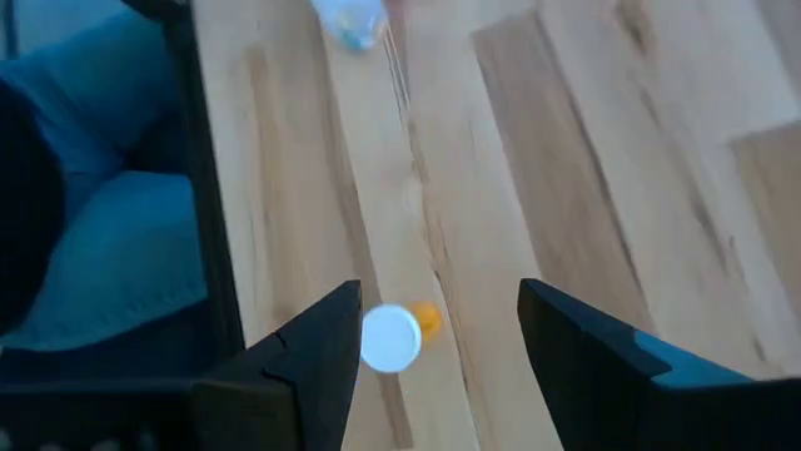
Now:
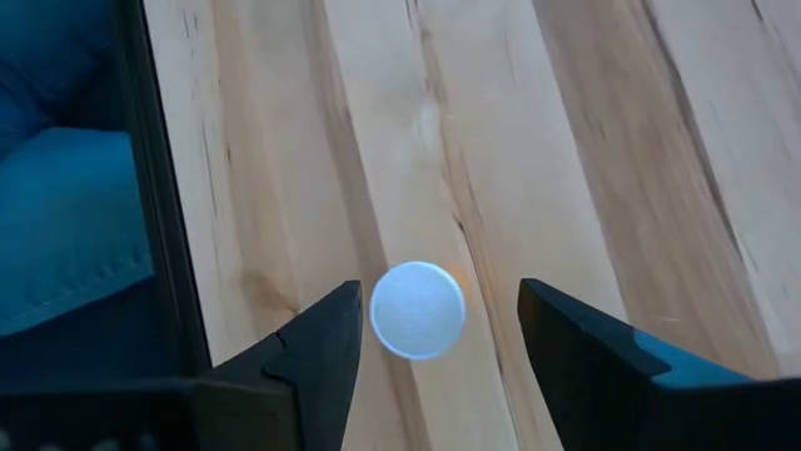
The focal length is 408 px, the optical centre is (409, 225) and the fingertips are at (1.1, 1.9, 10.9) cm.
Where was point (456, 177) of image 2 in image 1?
[434, 238]
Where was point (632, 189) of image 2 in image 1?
[565, 247]
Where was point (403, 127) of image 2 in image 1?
[395, 200]
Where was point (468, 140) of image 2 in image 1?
[443, 208]
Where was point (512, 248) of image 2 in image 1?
[475, 292]
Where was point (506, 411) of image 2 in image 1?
[470, 419]
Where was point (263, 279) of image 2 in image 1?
[289, 311]
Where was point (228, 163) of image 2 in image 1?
[266, 224]
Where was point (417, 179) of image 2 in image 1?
[405, 239]
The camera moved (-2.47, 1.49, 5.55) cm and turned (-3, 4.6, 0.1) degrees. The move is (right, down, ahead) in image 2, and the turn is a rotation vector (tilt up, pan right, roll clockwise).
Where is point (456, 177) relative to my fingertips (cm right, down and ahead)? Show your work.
Match in image 1: (434, 238)
Lens distortion: small
Without the rotation = (434, 238) rotated by (3, -4.6, -0.1) degrees = (401, 217)
Disparity in x = 401 - 456 = -55 px
Pixels from centre = 401 - 409 = -8 px
Depth = (focal length · move right - pixels from centre · move ahead) / disparity = (408 · (-2.47) - (-8) · 5.55) / (-55) = (-1007.76 - (-44.4)) / (-55) = -963.36 / (-55) = 17.5 cm
Right of the camera = (x - centre x) · depth / focal length = (456 - 409) · 17.5 / 408 = 2.0 cm
Down from the camera = (y - centre y) · depth / focal length = (177 - 225) · 17.5 / 408 = -2.1 cm
Offset = (right, down, depth) - fingertips = (2.0, -2.1, 17.5) - (1.1, 1.9, 10.9) = (0.9, -4.0, 6.6) cm
Would the fingertips close on that exact spot? no
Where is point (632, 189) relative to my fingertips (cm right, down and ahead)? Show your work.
Match in image 1: (565, 247)
Lens distortion: small
Without the rotation = (565, 247) rotated by (3, -4.6, -0.1) degrees = (528, 225)
Disparity in x = 528 - 632 = -104 px
Pixels from centre = 528 - 409 = 119 px
Depth = (focal length · move right - pixels from centre · move ahead) / disparity = (408 · (-2.47) - 119 · 5.55) / (-104) = (-1007.76 - 660.45) / (-104) = -1668.21 / (-104) = 16.0 cm
Right of the camera = (x - centre x) · depth / focal length = (632 - 409) · 16.0 / 408 = 8.7 cm
Down from the camera = (y - centre y) · depth / focal length = (189 - 225) · 16.0 / 408 = -1.4 cm
Offset = (right, down, depth) - fingertips = (8.7, -1.4, 16.0) - (1.1, 1.9, 10.9) = (7.6, -3.3, 5.1) cm
Would the fingertips close on that exact spot? no
